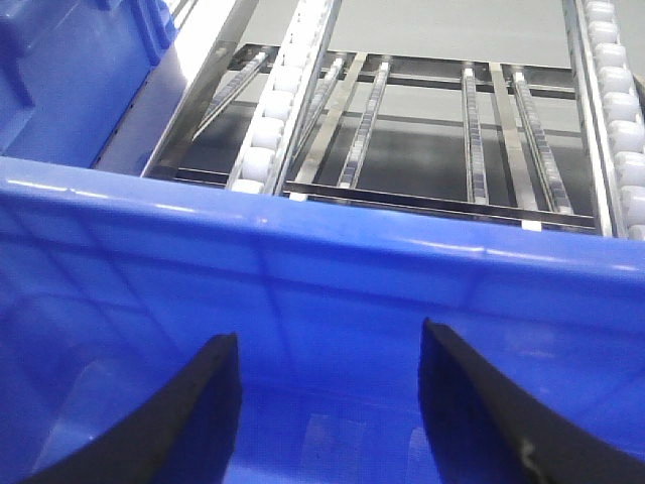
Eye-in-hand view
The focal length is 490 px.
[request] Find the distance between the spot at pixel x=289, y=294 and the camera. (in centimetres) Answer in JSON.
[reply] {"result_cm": 18.6}
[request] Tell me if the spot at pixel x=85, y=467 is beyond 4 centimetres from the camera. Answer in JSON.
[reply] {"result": true}
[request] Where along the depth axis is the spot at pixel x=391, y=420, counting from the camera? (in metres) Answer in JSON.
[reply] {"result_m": 0.274}
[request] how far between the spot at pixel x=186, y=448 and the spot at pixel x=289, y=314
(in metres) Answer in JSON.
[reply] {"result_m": 0.121}
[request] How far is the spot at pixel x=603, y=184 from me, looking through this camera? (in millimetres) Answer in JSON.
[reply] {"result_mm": 398}
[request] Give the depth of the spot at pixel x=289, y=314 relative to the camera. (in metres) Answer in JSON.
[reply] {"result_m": 0.200}
